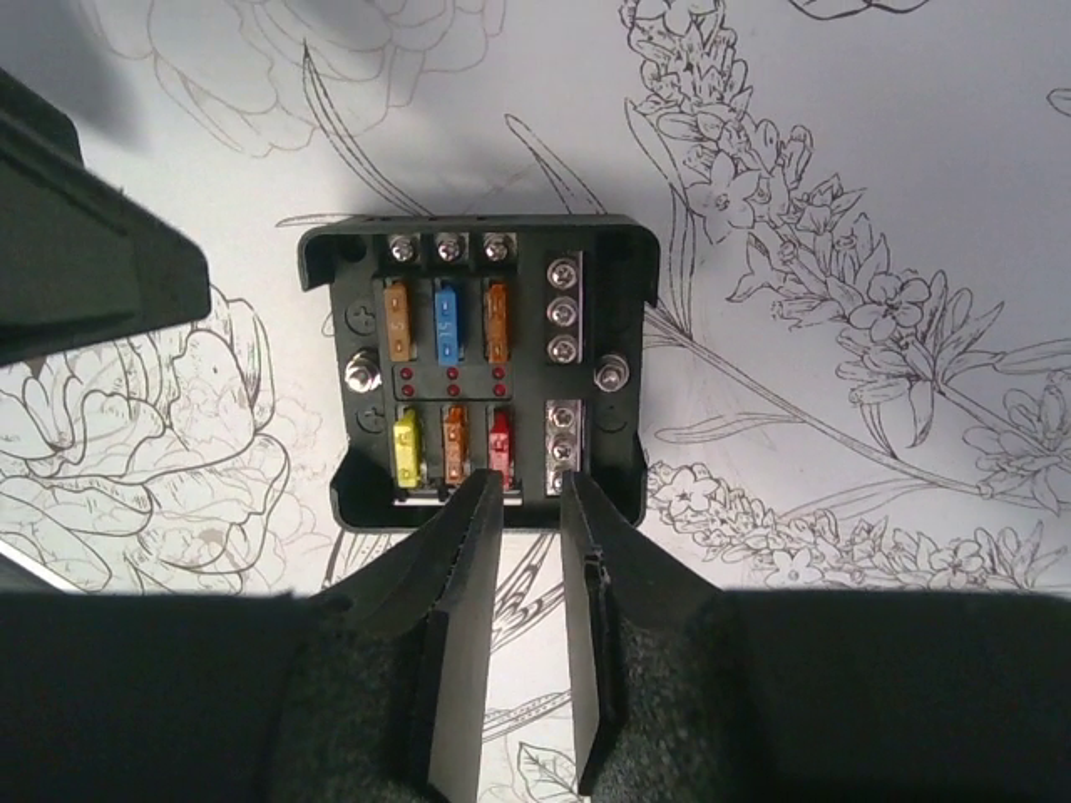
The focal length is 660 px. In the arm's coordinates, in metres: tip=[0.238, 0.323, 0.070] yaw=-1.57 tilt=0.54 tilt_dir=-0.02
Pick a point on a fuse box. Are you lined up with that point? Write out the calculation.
Fuse box: pixel (477, 377)
Spot straight below the gripper: (519, 427)
Error right in the picture ≈ -0.011 m
Error up in the picture ≈ 0.015 m
Picture right, in the arm's axes = (cos(yaw), sin(yaw)) = (cos(-1.57), sin(-1.57)) = (0.001, -1.000)
Picture up, in the arm's axes = (-sin(yaw), cos(yaw)) = (1.000, 0.001)
Move = error right × picture right + error up × picture up = -0.011 × (0.001, -1.000) + 0.015 × (1.000, 0.001) = (0.015, 0.011) m
Goal = tip + move = (0.238, 0.323) + (0.015, 0.011) = (0.253, 0.334) m
Length of the move = √(0.015² + 0.011²) = 0.019 m
Lined up (within 0.02 m)? 0.019 < 0.02, so yes
